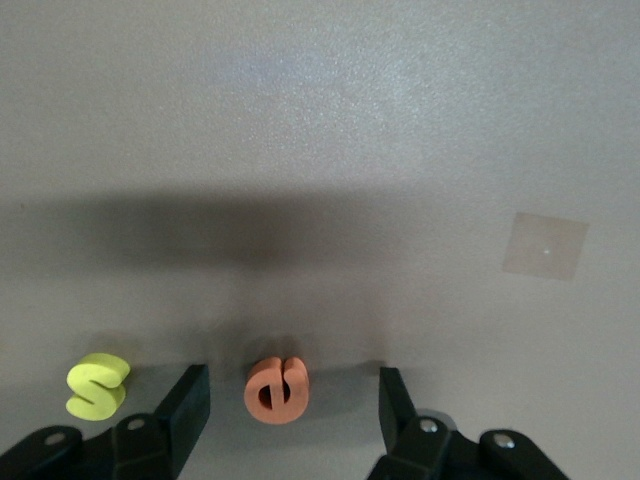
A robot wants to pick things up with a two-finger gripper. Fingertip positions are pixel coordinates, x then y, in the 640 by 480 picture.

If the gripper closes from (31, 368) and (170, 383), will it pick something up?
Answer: Yes

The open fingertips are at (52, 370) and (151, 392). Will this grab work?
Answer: Yes

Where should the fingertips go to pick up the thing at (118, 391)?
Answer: [[48, 374], [155, 392]]

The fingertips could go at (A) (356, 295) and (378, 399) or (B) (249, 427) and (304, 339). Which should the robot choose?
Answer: B

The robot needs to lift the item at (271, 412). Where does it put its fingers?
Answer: [[219, 386], [334, 387]]

